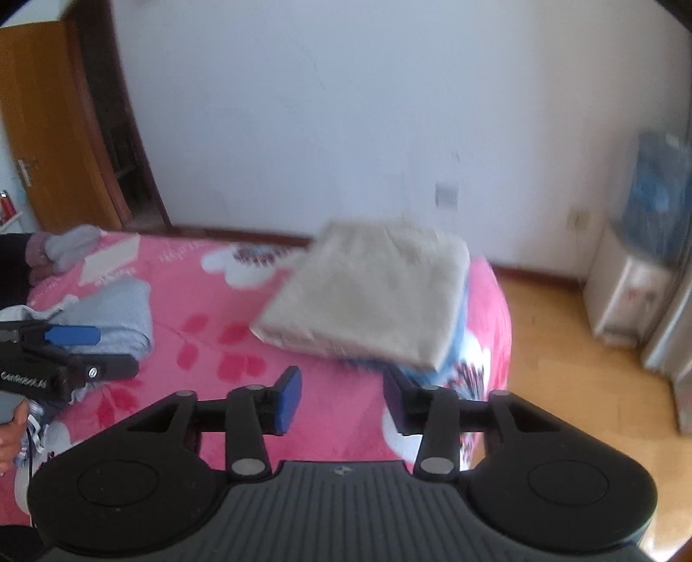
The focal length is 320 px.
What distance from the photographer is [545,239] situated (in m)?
1.082

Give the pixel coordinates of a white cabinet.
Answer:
(626,294)

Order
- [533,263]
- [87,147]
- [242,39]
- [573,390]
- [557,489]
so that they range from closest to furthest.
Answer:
[557,489] → [573,390] → [242,39] → [533,263] → [87,147]

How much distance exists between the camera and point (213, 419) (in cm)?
8.5

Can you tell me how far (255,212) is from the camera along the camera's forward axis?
1.516 metres

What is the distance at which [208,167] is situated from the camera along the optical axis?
141.0 centimetres

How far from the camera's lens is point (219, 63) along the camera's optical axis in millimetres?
999

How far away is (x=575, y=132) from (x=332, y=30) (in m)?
0.878

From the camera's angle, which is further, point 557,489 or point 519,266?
point 519,266

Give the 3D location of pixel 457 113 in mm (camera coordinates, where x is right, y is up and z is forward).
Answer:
(376, 613, 901)

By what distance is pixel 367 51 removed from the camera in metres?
0.845

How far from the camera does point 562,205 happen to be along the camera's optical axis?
959mm

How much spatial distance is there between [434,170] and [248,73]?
0.821 metres

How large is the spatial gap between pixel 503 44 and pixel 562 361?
3.302 ft

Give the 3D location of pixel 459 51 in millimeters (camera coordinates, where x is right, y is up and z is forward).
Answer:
(360, 768, 744)

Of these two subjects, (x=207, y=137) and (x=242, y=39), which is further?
(x=207, y=137)

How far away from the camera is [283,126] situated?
3.763 feet

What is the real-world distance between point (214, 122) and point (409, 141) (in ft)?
2.836
